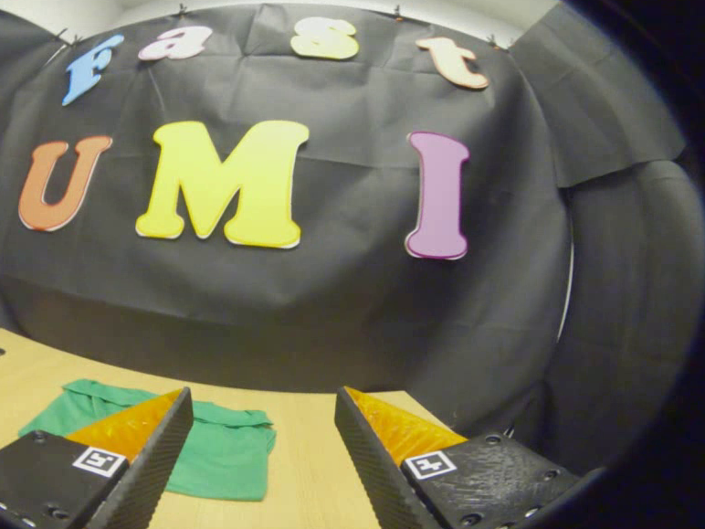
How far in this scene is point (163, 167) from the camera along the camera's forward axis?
1.620 feet

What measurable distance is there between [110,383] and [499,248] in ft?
3.018

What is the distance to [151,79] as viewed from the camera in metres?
0.501

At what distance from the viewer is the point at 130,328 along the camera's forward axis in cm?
45.8

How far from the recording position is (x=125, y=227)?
0.463 meters

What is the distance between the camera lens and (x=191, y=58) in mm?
530

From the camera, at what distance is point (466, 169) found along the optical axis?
613mm

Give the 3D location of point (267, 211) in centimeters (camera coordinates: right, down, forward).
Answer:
(-16.0, -11.6, 53.2)

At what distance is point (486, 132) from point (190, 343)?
917 millimetres

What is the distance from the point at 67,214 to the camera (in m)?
0.419

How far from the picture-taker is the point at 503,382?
62.6 centimetres

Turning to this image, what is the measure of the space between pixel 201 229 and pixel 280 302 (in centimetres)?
22.4

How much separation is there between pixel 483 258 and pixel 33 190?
3.769ft

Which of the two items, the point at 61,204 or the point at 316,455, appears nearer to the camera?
the point at 316,455

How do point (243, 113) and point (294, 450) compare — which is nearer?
point (294, 450)

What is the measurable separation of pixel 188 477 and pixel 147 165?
2.222 feet

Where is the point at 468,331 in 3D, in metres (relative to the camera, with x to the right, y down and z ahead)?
(0.280, 0.168, 0.627)

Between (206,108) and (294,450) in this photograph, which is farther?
(206,108)

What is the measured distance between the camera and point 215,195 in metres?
0.513

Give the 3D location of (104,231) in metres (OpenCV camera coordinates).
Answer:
(-0.514, -0.084, 0.448)

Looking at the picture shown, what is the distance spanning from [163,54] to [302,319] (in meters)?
0.945
